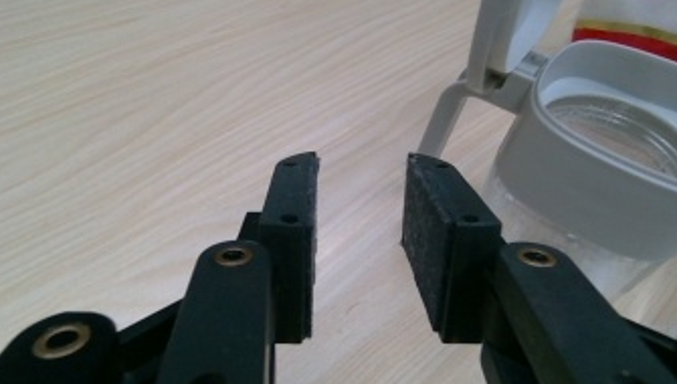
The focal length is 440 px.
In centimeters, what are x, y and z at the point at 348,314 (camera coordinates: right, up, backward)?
(0.5, -5.8, -20.7)

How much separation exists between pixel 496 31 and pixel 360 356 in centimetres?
14.2

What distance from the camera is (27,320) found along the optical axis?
0.637ft

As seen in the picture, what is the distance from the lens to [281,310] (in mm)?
85

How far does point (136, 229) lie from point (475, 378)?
0.595 feet

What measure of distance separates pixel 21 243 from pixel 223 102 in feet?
0.474

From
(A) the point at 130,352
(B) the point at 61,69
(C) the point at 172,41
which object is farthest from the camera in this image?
(C) the point at 172,41

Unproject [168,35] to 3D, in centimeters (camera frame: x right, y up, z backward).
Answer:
(-13.6, 12.5, -34.7)

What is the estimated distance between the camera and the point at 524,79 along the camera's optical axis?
0.537 feet

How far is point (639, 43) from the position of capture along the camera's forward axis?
27.1 cm

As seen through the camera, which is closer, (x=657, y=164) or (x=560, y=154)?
(x=560, y=154)

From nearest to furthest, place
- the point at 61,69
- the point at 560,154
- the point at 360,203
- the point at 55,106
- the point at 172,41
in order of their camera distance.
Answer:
1. the point at 560,154
2. the point at 360,203
3. the point at 55,106
4. the point at 61,69
5. the point at 172,41

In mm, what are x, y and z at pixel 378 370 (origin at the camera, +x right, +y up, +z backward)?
(18, -78, -191)

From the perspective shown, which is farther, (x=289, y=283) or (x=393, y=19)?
(x=393, y=19)

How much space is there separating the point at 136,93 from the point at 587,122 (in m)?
0.273

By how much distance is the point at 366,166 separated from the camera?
10.59 inches

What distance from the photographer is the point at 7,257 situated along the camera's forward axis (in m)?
0.213

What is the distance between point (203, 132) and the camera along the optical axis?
0.279m

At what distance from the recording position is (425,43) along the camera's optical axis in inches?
14.38

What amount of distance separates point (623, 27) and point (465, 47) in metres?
0.120

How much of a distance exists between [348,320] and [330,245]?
4.2 cm

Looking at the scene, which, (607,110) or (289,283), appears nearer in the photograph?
(289,283)

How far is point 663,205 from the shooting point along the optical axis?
13.4 cm
